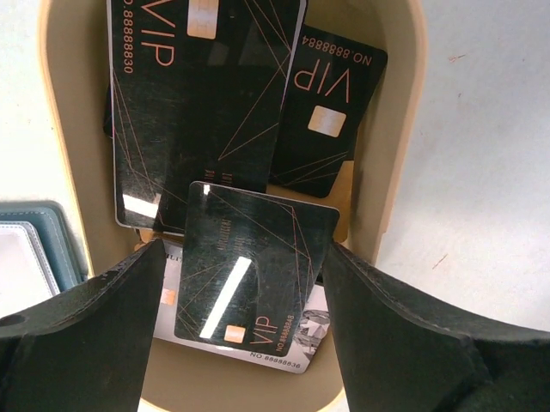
[request] Where does the beige tray at column 64, row 129 sit laterally compared with the fingertips?
[reply] The left/right gap between the gripper fingers and the beige tray at column 64, row 129 measures 5.2 cm left.
[request] How far does the hand need to go straight ahead to be even with the large black VIP card at column 200, row 94?
[reply] The forward offset of the large black VIP card at column 200, row 94 from the gripper's fingertips along the gripper's pointing direction is 2.0 cm.
[request] you're the gripper. is the tilted black card at column 249, row 284 less than 3 cm from your fingertips?
[reply] Yep
[request] Does the large black VIP card at column 200, row 94 lie left or right of the jaws?
[reply] Relative to my fingers, the large black VIP card at column 200, row 94 is on my left.
[request] How far is the beige tray at column 64, row 129 from where the picture was taken?
[reply] As far as I can tell, the beige tray at column 64, row 129 is 10.8 cm from the camera.
